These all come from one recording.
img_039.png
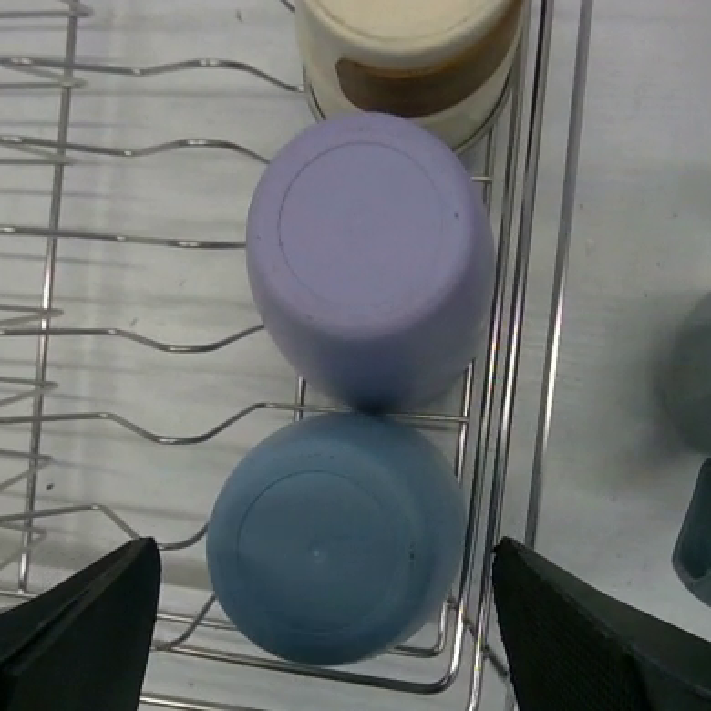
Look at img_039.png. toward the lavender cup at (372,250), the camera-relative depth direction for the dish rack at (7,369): closer
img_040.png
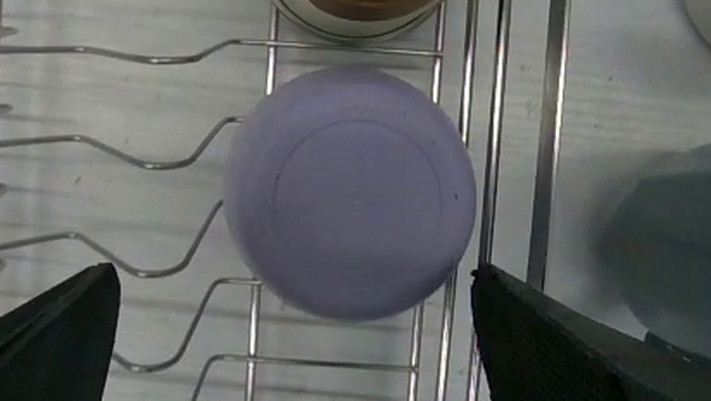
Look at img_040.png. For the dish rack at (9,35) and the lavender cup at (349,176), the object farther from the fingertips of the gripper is the dish rack.
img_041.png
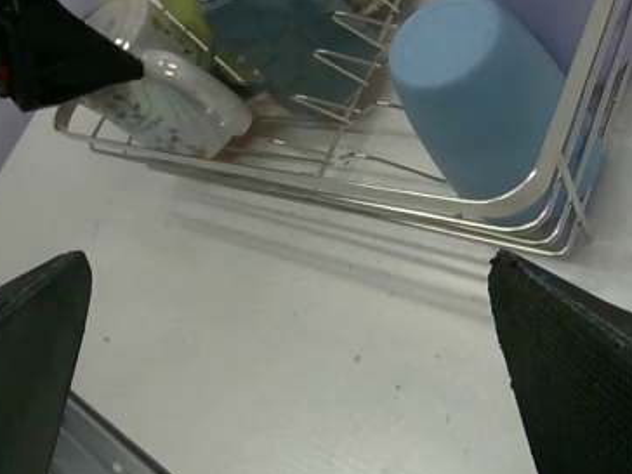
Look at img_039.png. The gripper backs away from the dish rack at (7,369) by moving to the right.
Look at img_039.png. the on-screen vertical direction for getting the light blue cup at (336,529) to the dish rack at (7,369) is up
